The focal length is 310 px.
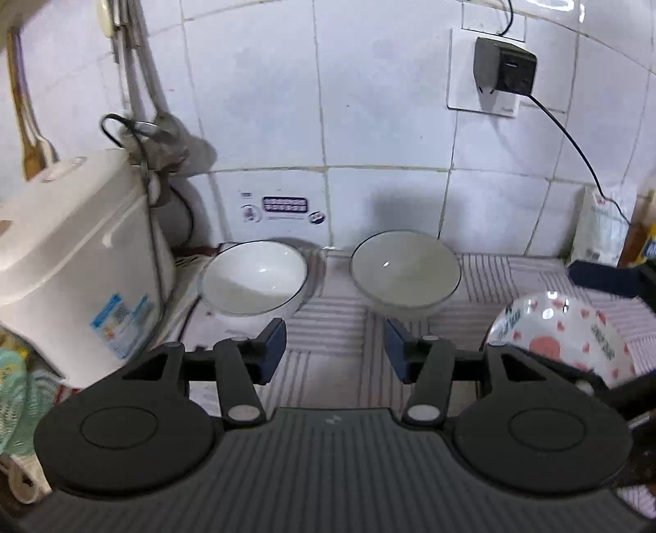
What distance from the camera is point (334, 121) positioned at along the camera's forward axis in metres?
0.317

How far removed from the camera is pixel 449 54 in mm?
248

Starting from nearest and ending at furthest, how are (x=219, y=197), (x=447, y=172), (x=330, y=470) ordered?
(x=330, y=470), (x=447, y=172), (x=219, y=197)

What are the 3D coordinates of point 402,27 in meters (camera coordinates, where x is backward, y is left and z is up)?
(-0.237, -0.071, 0.226)

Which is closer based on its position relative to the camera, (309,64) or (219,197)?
(309,64)

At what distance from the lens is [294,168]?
361 mm

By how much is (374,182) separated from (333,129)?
0.082m

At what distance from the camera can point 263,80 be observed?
29.0cm

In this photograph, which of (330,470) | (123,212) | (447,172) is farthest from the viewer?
(447,172)

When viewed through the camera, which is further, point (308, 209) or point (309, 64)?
point (308, 209)

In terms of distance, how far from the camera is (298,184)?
1.233ft

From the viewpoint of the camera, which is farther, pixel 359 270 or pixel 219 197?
pixel 219 197

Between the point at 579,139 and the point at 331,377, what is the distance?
41.3 centimetres

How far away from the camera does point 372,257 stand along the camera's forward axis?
1.152ft

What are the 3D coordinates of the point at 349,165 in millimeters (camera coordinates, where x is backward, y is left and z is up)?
(-352, -21, 105)

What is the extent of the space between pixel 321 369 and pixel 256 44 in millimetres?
346

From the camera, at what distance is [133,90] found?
0.286 meters

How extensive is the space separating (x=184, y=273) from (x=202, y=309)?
0.297 feet

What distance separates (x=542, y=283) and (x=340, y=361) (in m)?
0.296

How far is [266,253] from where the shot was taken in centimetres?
36.1

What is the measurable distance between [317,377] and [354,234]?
201mm

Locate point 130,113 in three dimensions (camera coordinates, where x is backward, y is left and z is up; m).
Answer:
(-0.301, 0.258, 0.181)

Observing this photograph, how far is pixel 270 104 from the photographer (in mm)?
309
